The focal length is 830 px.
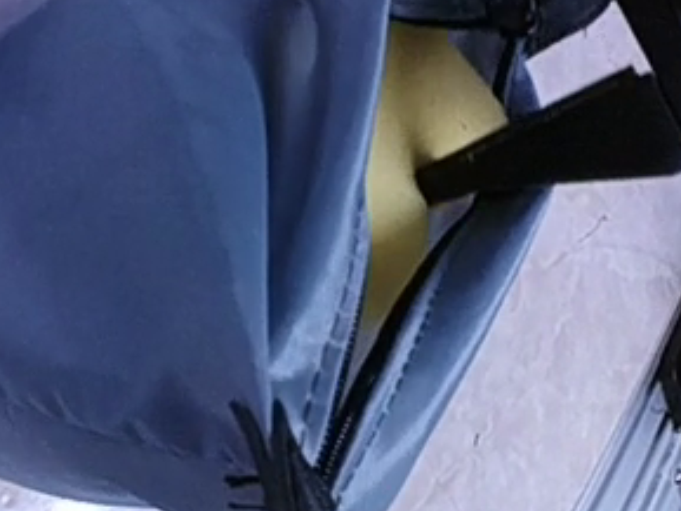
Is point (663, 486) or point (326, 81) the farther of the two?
point (663, 486)

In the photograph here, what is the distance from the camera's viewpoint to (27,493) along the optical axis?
0.192m

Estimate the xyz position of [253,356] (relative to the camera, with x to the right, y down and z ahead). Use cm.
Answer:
(-0.9, 1.1, 9.0)

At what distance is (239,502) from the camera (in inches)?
3.66

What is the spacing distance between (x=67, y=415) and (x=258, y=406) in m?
0.031

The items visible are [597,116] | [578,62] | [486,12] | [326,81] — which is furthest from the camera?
[578,62]

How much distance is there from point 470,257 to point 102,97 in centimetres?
7.5

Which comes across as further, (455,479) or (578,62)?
(578,62)

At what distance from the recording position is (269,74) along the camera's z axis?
12.0 cm

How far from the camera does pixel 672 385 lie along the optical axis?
0.473 m

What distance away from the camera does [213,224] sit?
0.319 feet

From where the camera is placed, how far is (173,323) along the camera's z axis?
9.5cm

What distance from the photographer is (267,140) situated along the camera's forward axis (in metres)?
0.111

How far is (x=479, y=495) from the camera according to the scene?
0.331 meters

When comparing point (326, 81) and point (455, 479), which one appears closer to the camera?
point (326, 81)

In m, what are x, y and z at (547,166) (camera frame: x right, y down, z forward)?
(0.041, -0.017, 0.159)

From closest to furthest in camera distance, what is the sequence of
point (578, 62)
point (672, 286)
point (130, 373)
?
point (130, 373) < point (578, 62) < point (672, 286)

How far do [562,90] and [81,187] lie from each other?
34.3 centimetres

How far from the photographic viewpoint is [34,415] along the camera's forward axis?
0.360 ft

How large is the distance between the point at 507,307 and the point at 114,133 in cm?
26.8

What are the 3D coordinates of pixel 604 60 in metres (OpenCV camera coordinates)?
(0.153, -0.110, 0.454)

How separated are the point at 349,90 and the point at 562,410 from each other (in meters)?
0.303

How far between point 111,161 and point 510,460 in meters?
0.281
